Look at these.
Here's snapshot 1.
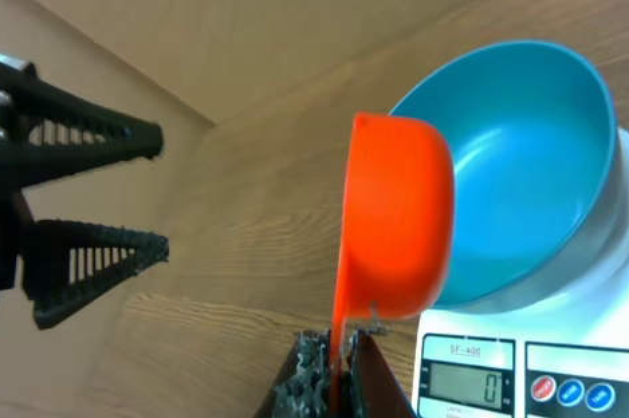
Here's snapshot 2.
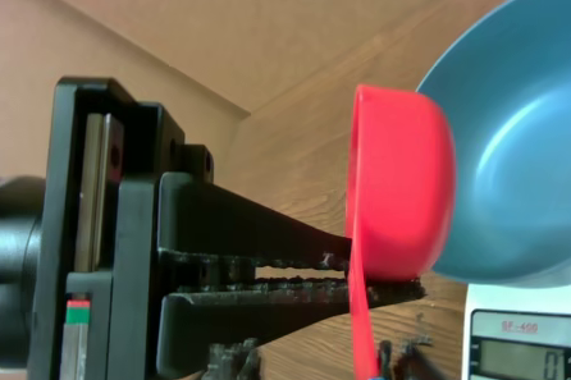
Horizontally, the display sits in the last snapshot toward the right.
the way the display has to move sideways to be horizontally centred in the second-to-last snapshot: left.
